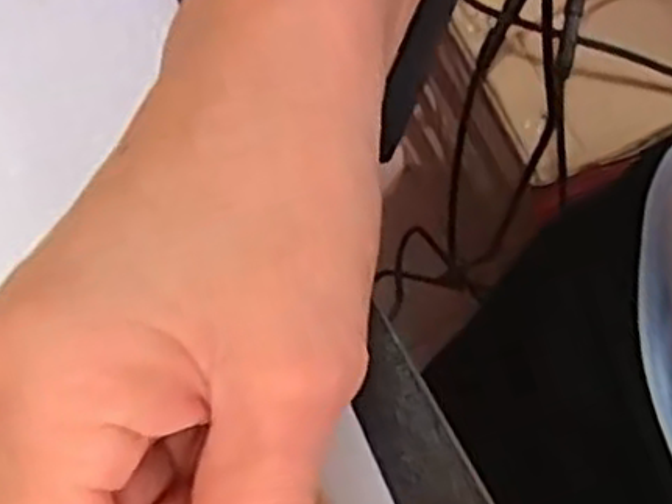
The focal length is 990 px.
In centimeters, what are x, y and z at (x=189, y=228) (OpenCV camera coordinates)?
(-2.5, -0.4, 17.8)

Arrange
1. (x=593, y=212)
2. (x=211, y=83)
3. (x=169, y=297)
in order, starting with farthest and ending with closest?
(x=593, y=212)
(x=211, y=83)
(x=169, y=297)

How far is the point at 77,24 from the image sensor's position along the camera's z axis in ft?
1.062

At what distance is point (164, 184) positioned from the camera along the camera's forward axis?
0.182 meters

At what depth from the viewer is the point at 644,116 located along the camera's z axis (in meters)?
0.584

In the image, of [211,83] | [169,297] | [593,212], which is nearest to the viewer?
[169,297]

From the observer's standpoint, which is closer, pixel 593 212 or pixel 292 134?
pixel 292 134

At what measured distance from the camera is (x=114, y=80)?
0.318 meters

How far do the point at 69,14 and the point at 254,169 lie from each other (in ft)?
0.543

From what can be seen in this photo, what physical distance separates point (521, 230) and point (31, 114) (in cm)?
32.7

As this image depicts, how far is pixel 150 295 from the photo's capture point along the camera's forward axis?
0.172 metres

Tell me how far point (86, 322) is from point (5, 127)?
6.36 inches

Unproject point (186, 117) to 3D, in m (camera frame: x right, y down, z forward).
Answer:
(-0.027, -0.024, 0.190)

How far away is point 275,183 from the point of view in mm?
184

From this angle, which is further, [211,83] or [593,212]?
[593,212]

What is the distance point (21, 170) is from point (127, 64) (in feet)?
0.148

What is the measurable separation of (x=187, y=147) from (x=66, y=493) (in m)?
0.063

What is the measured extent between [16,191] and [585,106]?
382 millimetres

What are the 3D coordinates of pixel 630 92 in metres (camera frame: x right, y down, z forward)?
(0.177, -0.096, 0.587)

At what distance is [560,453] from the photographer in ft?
1.298

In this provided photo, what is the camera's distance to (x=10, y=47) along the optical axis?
0.322 metres

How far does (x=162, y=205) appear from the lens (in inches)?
7.08
